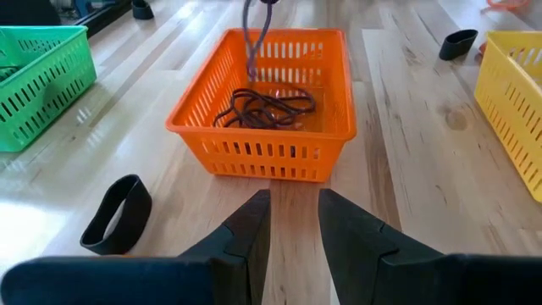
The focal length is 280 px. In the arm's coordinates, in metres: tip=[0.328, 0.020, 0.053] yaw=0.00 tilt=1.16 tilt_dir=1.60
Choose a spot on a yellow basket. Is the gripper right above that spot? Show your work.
Yellow basket: at (509, 89)
Spot straight below the gripper: (298, 273)
Gap right in the picture ≈ 0.170 m
Gap up in the picture ≈ 0.120 m
Picture right, in the arm's axes = (cos(yaw), sin(yaw)) = (cos(0.00), sin(0.00)) = (1.000, 0.000)
Picture up, in the arm's axes = (-sin(yaw), cos(yaw)) = (0.000, 1.000)
Move = gap right × picture right + gap up × picture up = 0.170 × (1.000, 0.000) + 0.120 × (0.000, 1.000) = (0.170, 0.120) m
Target = tip + move = (0.328, 0.020) + (0.170, 0.120) = (0.498, 0.140) m
Distance to move = √(0.170² + 0.120²) = 0.208 m
Lined up (within 0.02 m)? 0.208 ≥ 0.02, so no
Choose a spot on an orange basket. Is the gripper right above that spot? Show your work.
Orange basket: at (301, 58)
Spot straight below the gripper: (298, 273)
Gap right in the picture ≈ 0.015 m
Gap up in the picture ≈ 0.192 m
Picture right, in the arm's axes = (cos(yaw), sin(yaw)) = (cos(0.00), sin(0.00)) = (1.000, 0.000)
Picture up, in the arm's axes = (-sin(yaw), cos(yaw)) = (0.000, 1.000)
Move = gap right × picture right + gap up × picture up = 0.015 × (1.000, 0.000) + 0.192 × (0.000, 1.000) = (0.015, 0.192) m
Target = tip + move = (0.328, 0.020) + (0.015, 0.192) = (0.343, 0.212) m
Distance to move = √(0.015² + 0.192²) = 0.193 m
Lined up (within 0.02 m)? 0.193 ≥ 0.02, so no
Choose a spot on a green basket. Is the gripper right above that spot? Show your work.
Green basket: at (47, 72)
Spot straight below the gripper: (298, 273)
Gap right in the picture ≈ -0.220 m
Gap up in the picture ≈ 0.166 m
Picture right, in the arm's axes = (cos(yaw), sin(yaw)) = (cos(0.00), sin(0.00)) = (1.000, 0.000)
Picture up, in the arm's axes = (-sin(yaw), cos(yaw)) = (0.000, 1.000)
Move = gap right × picture right + gap up × picture up = -0.220 × (1.000, 0.000) + 0.166 × (0.000, 1.000) = (-0.220, 0.166) m
Target = tip + move = (0.328, 0.020) + (-0.220, 0.166) = (0.108, 0.186) m
Distance to move = √((-0.220)² + 0.166²) = 0.276 m
Lined up (within 0.02 m)? 0.276 ≥ 0.02, so no
